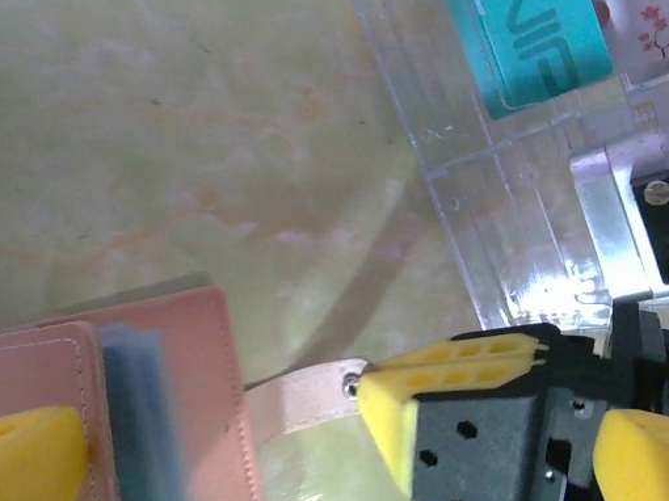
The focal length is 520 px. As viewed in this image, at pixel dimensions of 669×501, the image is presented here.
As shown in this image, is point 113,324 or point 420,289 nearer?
point 113,324

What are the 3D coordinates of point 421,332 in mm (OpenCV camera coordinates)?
(41, 38, 241)

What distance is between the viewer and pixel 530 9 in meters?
0.222

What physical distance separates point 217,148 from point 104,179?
4.2 centimetres

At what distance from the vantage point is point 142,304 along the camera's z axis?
0.566ft

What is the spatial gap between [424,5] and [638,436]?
0.219 meters

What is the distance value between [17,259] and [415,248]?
0.528 ft

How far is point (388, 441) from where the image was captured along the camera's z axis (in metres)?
0.167

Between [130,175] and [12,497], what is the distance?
4.70 inches

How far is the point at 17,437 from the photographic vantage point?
0.255ft

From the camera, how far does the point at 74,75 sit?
0.551ft

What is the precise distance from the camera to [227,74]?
0.650 ft

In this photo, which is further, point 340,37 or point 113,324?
point 340,37

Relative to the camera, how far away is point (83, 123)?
168 mm

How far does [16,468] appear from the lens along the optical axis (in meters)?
0.077

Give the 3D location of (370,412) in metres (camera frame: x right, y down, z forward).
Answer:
(0.013, 0.056, 0.181)

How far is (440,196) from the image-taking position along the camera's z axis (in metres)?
0.254

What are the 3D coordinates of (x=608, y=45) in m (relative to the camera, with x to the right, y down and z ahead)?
(0.122, -0.092, 0.227)

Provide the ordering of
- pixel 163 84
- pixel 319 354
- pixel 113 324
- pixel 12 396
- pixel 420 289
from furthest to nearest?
pixel 420 289, pixel 319 354, pixel 163 84, pixel 113 324, pixel 12 396

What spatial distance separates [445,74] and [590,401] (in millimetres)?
171

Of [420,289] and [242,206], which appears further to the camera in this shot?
[420,289]

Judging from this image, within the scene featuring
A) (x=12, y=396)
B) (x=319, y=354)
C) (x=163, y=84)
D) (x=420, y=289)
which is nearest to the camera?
(x=12, y=396)
